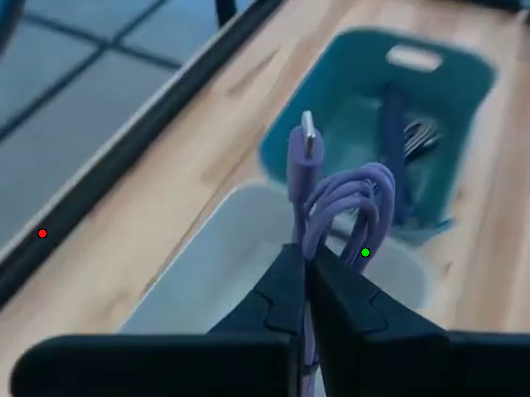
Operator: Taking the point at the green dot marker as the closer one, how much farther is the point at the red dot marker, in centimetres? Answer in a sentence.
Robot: The additional distance from the camera to the point at the red dot marker, beyond the point at the green dot marker, is 20.4 cm.
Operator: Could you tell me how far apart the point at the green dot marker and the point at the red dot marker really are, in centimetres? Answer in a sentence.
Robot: A straight line from the point at the green dot marker to the point at the red dot marker would be 31.1 cm long.
